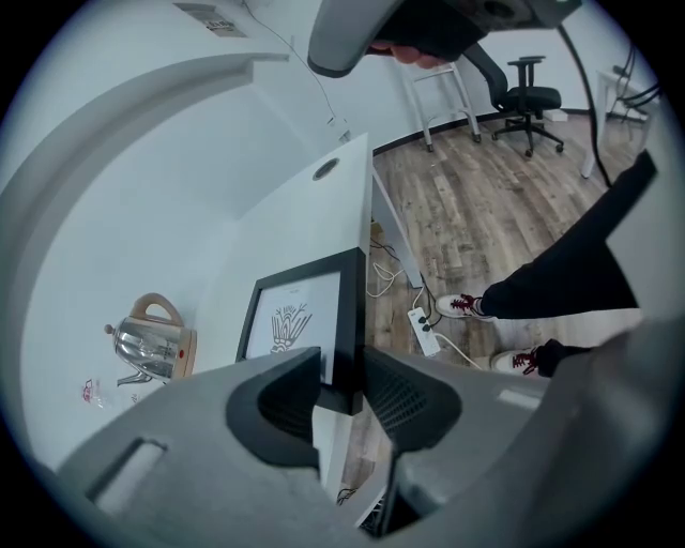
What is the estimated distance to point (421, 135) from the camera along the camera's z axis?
4.727 ft

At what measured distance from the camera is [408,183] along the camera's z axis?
1.251m

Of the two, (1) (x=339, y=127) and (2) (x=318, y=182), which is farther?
(1) (x=339, y=127)

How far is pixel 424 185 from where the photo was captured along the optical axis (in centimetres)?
114.3

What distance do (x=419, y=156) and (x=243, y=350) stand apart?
6.426 ft

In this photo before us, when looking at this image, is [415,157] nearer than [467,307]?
No

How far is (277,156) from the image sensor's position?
78.7 centimetres

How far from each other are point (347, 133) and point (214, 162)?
158.8cm

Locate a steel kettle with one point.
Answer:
[145, 348]

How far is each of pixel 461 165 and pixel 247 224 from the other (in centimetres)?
159.7

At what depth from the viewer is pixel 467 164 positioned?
3.252ft

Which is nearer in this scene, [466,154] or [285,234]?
[285,234]

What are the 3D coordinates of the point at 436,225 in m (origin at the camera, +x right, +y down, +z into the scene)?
(0.596, -0.305, 0.925)

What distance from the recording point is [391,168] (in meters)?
1.484

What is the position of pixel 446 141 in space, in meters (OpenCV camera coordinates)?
(1.087, -1.375, 1.231)

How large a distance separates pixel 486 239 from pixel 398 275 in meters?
0.550

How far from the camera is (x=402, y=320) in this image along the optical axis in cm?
76.9

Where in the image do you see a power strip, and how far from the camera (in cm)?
(425, 330), 67.7 cm

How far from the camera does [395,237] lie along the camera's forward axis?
51.3 centimetres
